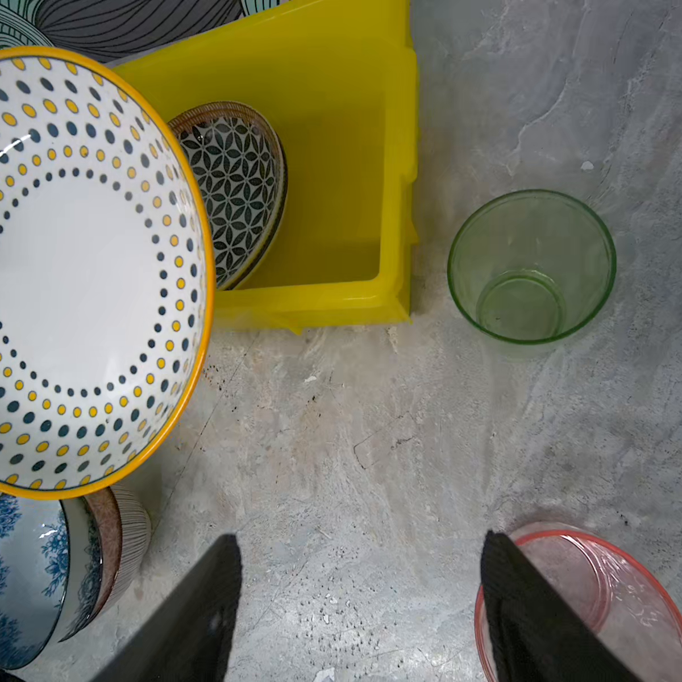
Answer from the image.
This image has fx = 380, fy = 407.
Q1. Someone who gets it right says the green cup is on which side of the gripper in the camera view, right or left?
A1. Right

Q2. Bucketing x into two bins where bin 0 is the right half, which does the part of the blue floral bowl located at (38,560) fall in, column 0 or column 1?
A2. Column 1

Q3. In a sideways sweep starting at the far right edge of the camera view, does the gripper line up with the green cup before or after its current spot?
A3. Before

